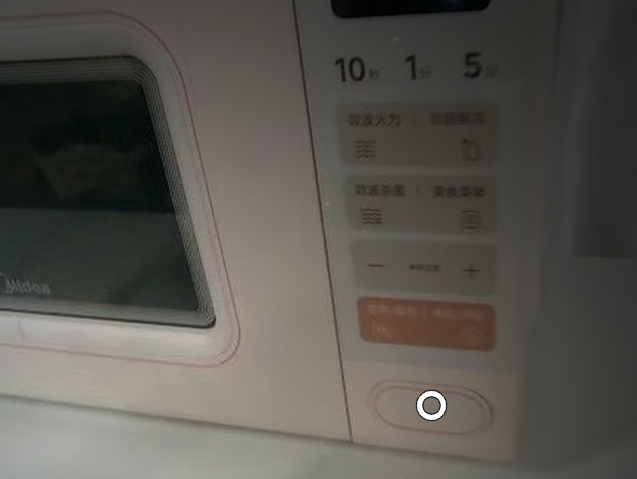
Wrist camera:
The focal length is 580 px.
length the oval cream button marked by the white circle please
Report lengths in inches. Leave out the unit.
2.3
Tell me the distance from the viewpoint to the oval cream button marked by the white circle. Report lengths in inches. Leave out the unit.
10.4
